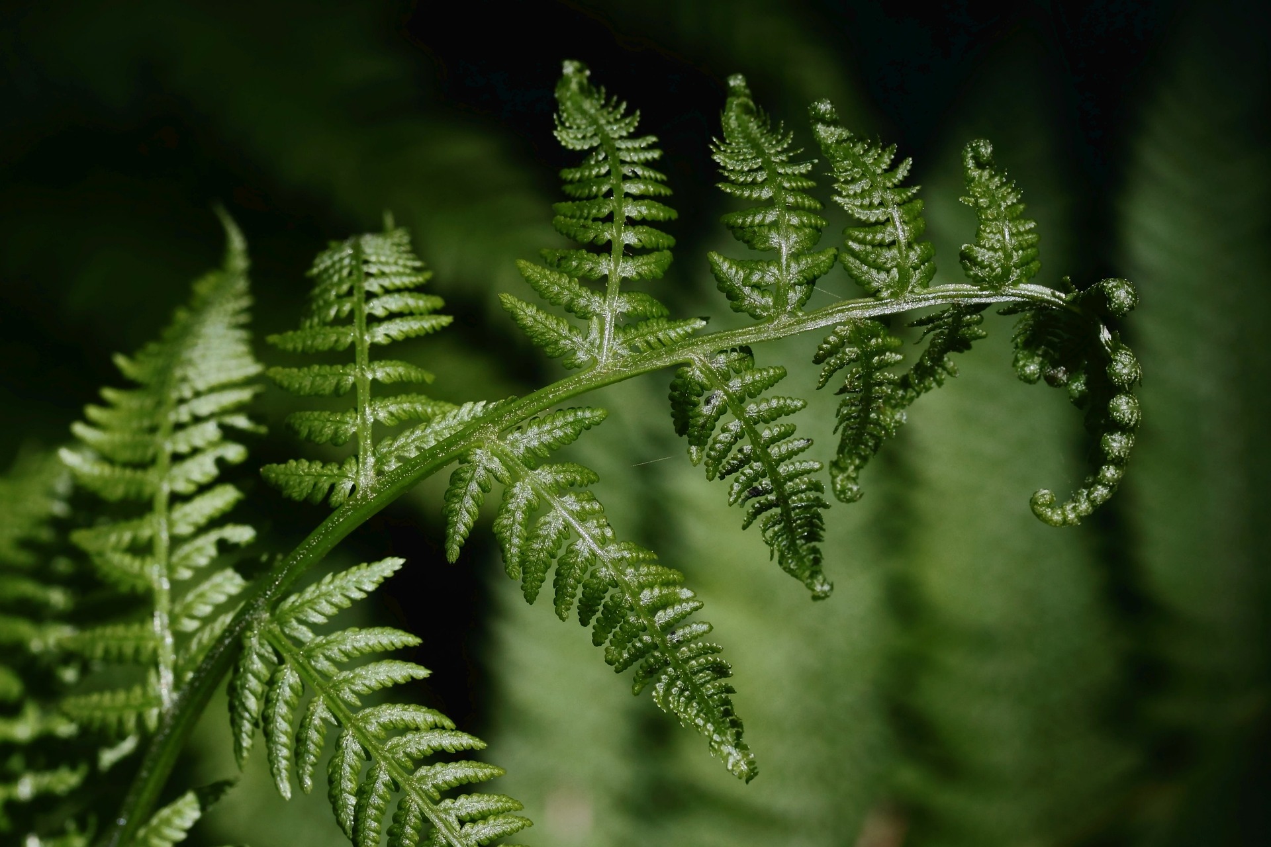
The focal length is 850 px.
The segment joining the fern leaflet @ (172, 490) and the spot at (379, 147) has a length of 8.9 cm.
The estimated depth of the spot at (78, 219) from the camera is 18.2 cm.
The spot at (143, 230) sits 18.7 cm from the camera.
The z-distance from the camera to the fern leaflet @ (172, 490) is 14.4 cm.
